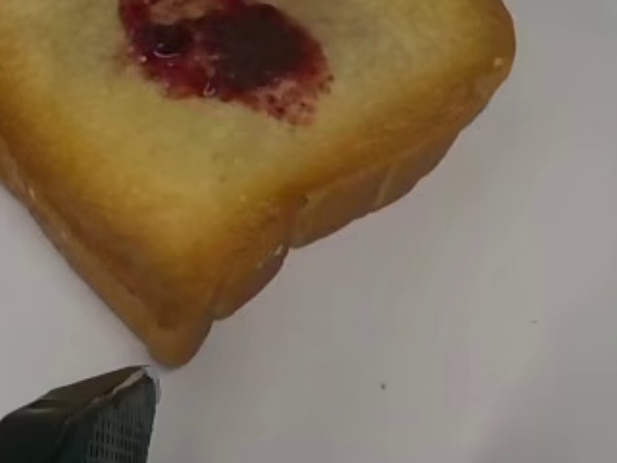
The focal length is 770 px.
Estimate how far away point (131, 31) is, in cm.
16.9
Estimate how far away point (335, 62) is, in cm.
17.8
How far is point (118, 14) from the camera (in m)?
0.171
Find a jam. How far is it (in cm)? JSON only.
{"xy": [206, 37], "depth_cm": 17.3}
